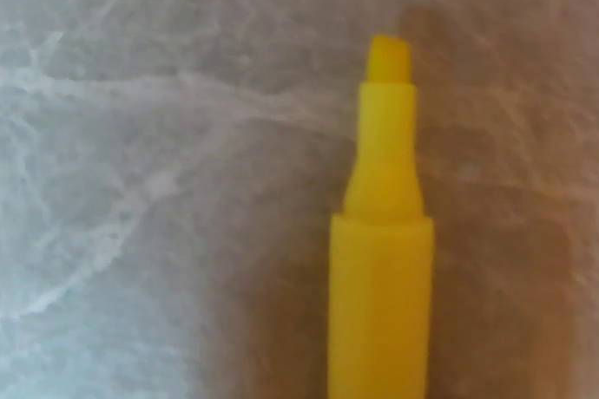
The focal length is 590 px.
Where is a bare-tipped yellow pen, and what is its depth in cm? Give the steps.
Location: (379, 289)
Edges: (330, 300), (429, 302)
Size in pixels = √((429 − 330)² + (302 − 300)²) = 99 px
Actual size ≈ 1.4 cm
Depth = focal length × actual size / size in pixels = 590 × 1.4 / 99 = 8.3 cm
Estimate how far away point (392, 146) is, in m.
0.079
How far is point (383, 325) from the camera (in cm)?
7.8
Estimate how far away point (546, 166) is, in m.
0.093
